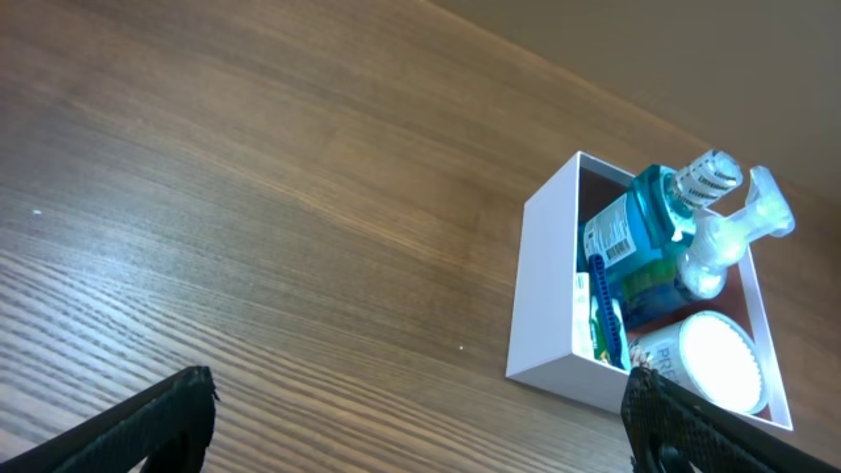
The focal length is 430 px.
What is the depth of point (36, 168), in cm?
31.4
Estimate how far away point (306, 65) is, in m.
0.450
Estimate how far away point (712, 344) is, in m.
0.340
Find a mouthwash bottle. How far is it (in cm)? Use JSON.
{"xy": [640, 230], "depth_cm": 34.2}
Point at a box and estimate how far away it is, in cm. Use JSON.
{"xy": [597, 184], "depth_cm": 41.0}
